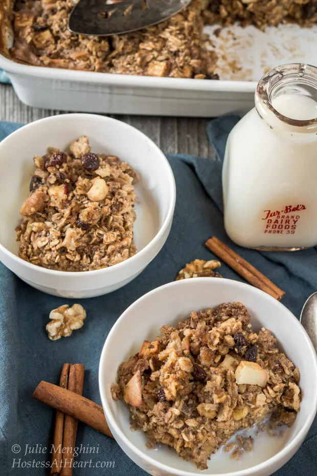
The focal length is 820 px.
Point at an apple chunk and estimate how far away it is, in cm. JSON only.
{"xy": [134, 390], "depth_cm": 48.3}
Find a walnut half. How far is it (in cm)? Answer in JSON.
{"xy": [65, 321], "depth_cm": 54.7}
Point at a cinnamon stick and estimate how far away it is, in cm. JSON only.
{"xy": [59, 428], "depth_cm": 51.3}
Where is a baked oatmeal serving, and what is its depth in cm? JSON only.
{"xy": [207, 382], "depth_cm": 47.9}
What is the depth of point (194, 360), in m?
0.494
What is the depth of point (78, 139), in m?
0.570
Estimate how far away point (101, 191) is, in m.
0.534
